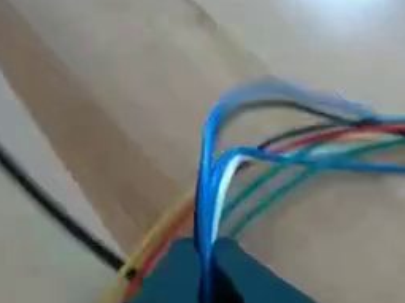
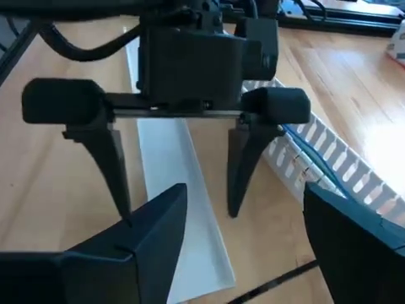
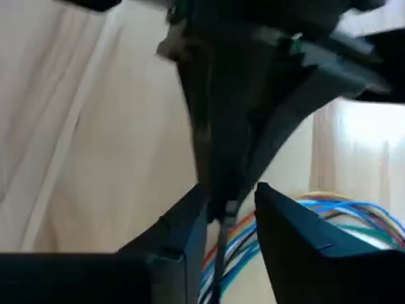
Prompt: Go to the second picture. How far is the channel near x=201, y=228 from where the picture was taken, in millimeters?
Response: 223

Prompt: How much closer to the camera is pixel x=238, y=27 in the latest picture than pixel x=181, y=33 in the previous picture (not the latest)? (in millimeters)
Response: 43

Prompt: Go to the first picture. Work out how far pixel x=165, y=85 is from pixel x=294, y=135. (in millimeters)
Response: 49

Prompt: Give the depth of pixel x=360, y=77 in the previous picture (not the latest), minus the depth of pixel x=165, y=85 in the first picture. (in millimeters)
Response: 206

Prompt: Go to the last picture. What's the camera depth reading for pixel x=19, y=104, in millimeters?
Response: 153

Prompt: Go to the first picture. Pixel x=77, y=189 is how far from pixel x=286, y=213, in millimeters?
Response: 68

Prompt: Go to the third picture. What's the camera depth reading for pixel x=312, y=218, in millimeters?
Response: 73

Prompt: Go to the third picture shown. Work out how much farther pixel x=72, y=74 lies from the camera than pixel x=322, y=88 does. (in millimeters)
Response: 70

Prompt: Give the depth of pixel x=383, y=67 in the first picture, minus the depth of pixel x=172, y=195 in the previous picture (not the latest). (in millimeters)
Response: 106

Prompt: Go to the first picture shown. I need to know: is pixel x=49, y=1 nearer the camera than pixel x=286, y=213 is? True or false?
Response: false

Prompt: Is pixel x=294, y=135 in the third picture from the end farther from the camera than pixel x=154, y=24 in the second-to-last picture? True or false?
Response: true

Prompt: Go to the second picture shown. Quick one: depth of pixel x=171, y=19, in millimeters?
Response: 151

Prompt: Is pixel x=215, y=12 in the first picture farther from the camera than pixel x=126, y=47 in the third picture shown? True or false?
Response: true

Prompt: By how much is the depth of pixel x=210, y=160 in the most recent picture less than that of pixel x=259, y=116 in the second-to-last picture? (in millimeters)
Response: 81

